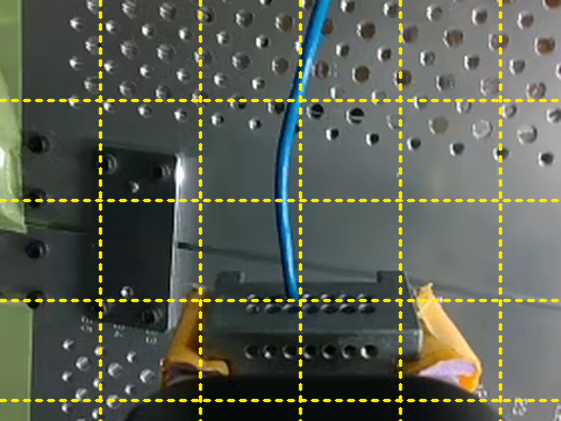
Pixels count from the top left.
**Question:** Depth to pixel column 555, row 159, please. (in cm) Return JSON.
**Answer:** {"value_cm": 27.6}

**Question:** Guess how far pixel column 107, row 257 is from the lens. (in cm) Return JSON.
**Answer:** {"value_cm": 33.5}

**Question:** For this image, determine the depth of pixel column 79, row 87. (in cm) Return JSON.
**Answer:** {"value_cm": 32.5}

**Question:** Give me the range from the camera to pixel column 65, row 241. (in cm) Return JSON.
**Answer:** {"value_cm": 34.3}

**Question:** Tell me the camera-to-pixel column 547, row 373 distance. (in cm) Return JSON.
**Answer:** {"value_cm": 29.3}

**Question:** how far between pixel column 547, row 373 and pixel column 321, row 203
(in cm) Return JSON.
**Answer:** {"value_cm": 14.0}

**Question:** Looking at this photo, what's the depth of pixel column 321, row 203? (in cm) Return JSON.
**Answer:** {"value_cm": 30.5}

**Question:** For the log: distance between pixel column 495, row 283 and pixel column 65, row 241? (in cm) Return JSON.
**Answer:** {"value_cm": 23.3}

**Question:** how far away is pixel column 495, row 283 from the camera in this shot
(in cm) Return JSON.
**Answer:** {"value_cm": 29.1}

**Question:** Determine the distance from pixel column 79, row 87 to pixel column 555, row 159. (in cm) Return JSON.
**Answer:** {"value_cm": 24.2}

